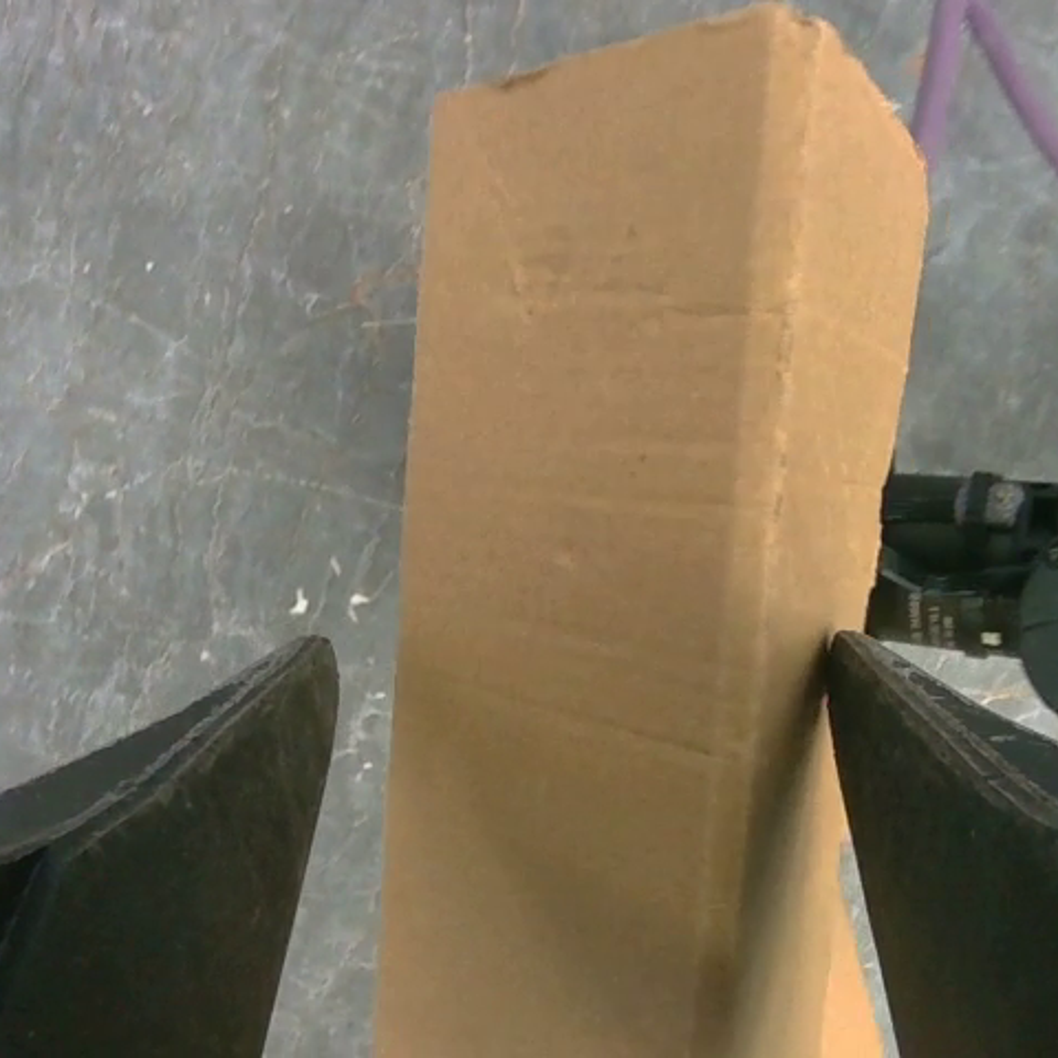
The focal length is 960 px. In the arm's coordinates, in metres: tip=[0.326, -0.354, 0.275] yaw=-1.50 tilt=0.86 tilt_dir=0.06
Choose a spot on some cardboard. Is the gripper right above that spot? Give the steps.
Cardboard: pixel (675, 199)
Going straight down, the gripper lands at: (577, 650)
Error right in the picture ≈ 0.012 m
Error up in the picture ≈ 0.062 m
Picture right, in the arm's axes = (cos(yaw), sin(yaw)) = (cos(-1.50), sin(-1.50)) = (0.071, -0.997)
Picture up, in the arm's axes = (-sin(yaw), cos(yaw)) = (0.997, 0.071)
Move = error right * picture right + error up * picture up = 0.012 * (0.071, -0.997) + 0.062 * (0.997, 0.071) = (0.063, -0.008) m
Target = tip + move = (0.326, -0.354) + (0.063, -0.008) = (0.389, -0.362) m
Length of the move = sqrt(0.063^2 + (-0.008)^2) = 0.064 m
Lined up (within 0.02 m)? 0.064 >= 0.02, so no
